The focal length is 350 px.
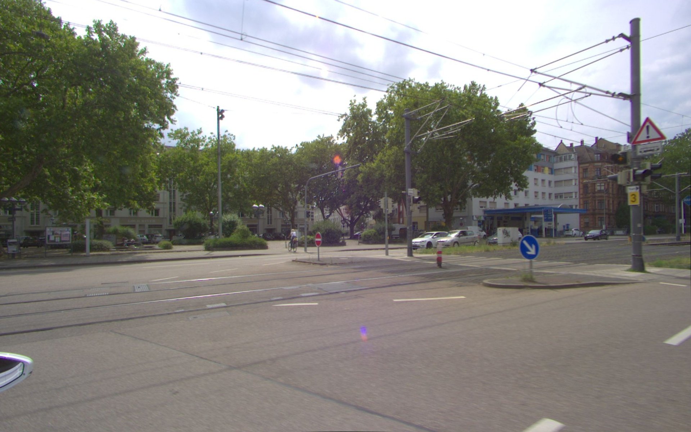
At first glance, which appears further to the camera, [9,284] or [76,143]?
[76,143]

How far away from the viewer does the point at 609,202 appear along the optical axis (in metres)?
78.5

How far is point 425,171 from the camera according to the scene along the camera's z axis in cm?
4112

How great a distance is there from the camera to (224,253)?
2496cm

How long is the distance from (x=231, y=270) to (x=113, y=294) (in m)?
5.31

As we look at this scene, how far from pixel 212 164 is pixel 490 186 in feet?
126

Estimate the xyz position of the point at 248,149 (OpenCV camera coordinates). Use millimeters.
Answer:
(-16677, -12111, 60748)

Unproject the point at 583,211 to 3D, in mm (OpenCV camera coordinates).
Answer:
(44424, -1928, 66016)

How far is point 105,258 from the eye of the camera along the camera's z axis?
21648mm

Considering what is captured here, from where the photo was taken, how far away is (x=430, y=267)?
13.4 m

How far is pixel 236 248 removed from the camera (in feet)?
95.6

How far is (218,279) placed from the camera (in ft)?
34.9

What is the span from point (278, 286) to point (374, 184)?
43.6 metres

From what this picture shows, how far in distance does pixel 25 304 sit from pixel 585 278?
13.2 m

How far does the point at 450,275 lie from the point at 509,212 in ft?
190

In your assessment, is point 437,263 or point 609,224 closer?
point 437,263

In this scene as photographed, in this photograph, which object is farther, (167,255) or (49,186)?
(49,186)

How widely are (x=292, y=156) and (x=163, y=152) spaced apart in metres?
21.0

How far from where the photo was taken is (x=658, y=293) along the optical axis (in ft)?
25.4

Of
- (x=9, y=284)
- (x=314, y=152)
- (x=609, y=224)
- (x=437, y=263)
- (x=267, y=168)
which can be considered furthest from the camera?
(x=609, y=224)

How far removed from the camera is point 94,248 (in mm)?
28515

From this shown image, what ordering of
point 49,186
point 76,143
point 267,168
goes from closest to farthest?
point 76,143 < point 49,186 < point 267,168

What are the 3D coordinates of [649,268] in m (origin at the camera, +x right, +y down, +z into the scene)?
(9.31, 1.36, 10.86)
